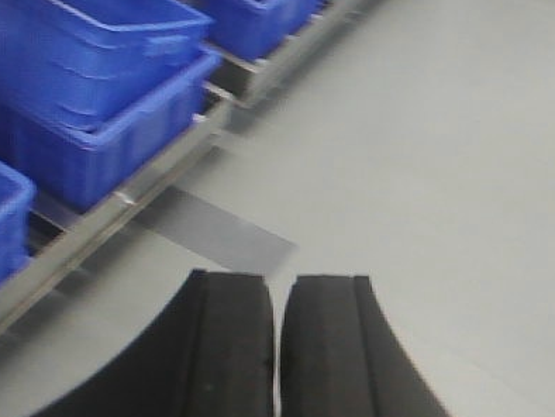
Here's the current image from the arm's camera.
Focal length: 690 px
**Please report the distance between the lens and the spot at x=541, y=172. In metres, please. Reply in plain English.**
Estimated at 1.83 m.

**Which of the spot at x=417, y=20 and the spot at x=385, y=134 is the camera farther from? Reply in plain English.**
The spot at x=417, y=20, by depth.

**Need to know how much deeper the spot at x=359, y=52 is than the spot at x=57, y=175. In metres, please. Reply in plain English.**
My estimate is 1.07 m.

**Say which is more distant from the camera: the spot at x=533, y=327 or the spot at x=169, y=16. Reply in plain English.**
It's the spot at x=533, y=327.

